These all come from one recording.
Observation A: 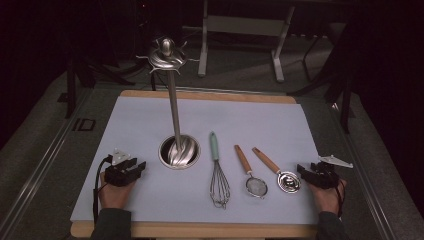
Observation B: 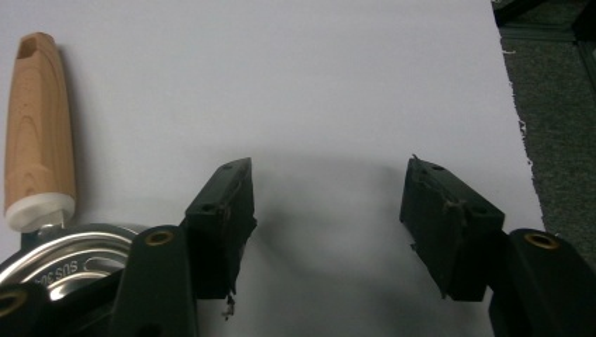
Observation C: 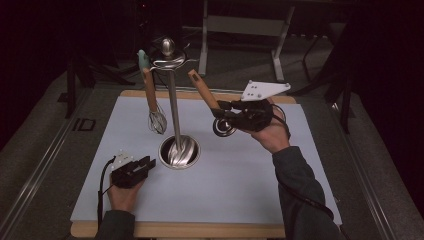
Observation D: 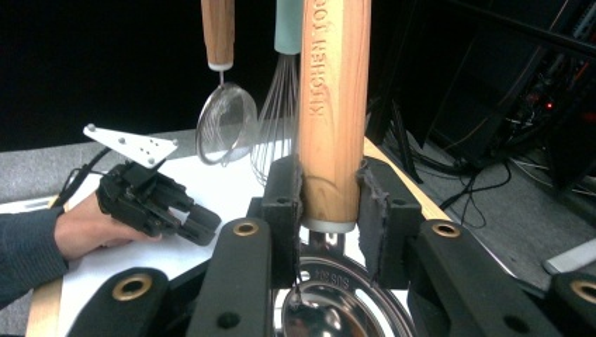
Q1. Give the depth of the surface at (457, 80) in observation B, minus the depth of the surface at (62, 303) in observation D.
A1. -196 millimetres

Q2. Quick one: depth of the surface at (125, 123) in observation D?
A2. approx. 1253 millimetres

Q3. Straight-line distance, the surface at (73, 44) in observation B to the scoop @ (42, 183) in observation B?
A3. approx. 112 millimetres

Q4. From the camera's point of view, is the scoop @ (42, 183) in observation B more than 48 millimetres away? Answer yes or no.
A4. yes

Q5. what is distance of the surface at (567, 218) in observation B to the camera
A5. approx. 641 millimetres

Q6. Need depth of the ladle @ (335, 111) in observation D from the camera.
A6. approx. 94 millimetres

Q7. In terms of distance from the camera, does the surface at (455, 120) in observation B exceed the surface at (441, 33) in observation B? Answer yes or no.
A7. no

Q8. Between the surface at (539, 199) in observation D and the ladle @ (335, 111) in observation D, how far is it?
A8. approx. 1893 millimetres

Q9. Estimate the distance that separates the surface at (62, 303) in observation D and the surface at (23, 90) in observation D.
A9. approx. 1041 millimetres

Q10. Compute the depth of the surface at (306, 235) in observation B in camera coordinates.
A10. approx. 111 millimetres

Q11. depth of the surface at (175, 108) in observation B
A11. approx. 145 millimetres

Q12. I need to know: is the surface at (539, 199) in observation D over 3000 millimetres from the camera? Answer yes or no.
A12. no

